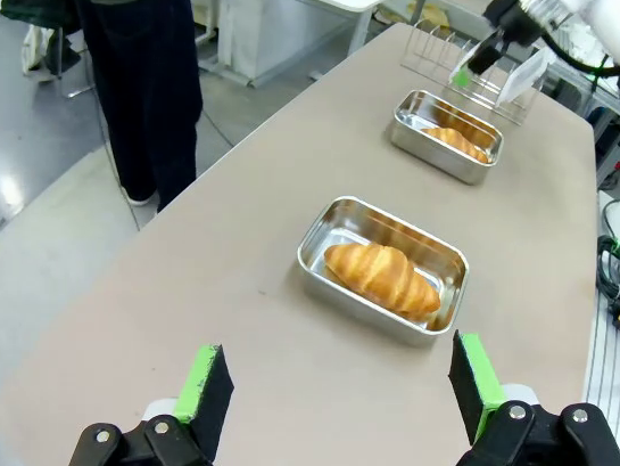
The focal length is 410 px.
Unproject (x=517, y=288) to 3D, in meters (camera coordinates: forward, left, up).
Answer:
(0.522, -0.287, -0.078)

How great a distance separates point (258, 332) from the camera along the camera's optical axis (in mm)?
431

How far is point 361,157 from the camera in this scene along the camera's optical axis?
0.628 m

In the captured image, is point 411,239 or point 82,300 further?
point 411,239

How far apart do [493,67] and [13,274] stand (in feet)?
5.789

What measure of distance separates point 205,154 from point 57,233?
772 mm

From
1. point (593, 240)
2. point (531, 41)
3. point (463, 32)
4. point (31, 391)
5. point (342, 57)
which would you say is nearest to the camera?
point (31, 391)

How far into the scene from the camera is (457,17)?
3076 millimetres

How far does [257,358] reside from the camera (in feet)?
1.354

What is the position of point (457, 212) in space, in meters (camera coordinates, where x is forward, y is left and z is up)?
(0.592, -0.221, 0.031)

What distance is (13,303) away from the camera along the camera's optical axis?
1235mm

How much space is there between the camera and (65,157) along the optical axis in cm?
171.7

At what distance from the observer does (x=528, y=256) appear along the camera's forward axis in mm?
563

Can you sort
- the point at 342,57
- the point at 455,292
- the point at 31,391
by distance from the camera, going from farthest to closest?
the point at 342,57 > the point at 455,292 > the point at 31,391

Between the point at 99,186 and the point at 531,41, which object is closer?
the point at 531,41

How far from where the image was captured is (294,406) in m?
0.388

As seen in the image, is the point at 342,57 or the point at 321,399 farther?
the point at 342,57

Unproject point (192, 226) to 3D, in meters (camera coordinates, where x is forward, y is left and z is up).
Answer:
(0.500, 0.146, 0.008)

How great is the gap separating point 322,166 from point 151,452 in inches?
20.99

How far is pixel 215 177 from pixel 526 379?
0.484m

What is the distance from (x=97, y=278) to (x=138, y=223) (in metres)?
1.187

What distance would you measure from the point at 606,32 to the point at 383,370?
1.790 ft

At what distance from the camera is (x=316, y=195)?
22.22 inches
